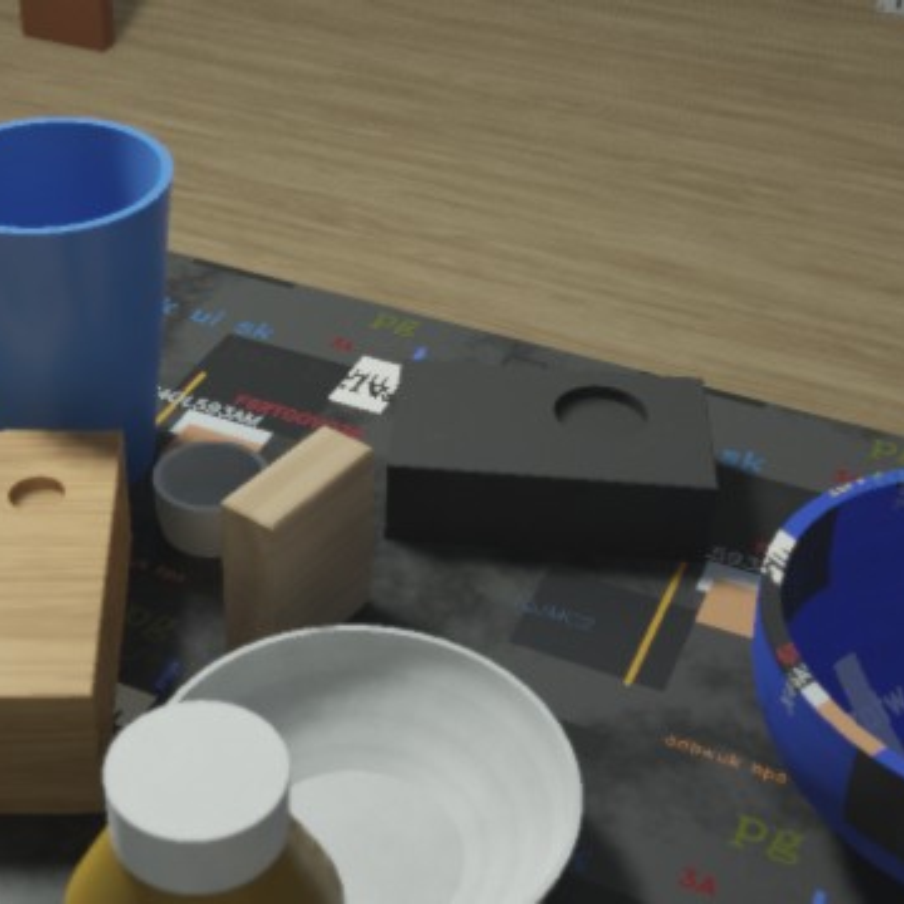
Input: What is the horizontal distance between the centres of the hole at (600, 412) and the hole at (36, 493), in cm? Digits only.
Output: 17.1
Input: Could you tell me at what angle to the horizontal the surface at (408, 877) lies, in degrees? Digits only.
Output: 0
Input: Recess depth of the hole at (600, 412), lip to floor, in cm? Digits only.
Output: 0.5
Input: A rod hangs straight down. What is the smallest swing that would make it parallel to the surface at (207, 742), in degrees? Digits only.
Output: 90
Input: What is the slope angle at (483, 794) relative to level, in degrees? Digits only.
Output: 36
